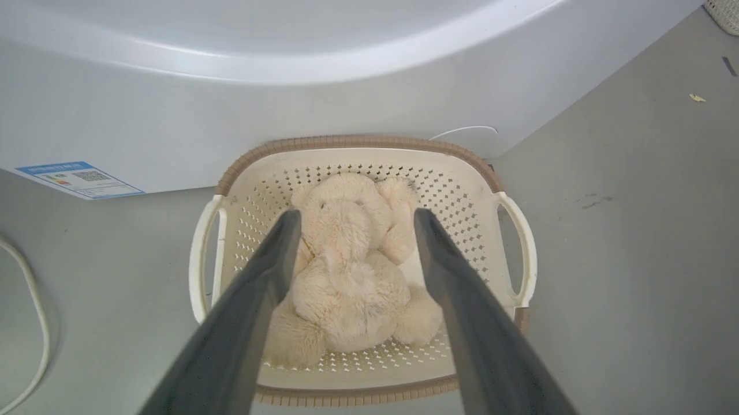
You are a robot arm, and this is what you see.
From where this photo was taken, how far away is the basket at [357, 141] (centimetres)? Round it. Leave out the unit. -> 30
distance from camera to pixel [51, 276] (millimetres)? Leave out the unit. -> 360
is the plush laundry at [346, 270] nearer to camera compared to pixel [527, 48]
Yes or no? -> no
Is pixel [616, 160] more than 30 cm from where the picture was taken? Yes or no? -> yes
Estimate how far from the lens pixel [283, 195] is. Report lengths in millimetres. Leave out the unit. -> 365
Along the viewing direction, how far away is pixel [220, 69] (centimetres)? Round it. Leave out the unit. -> 20
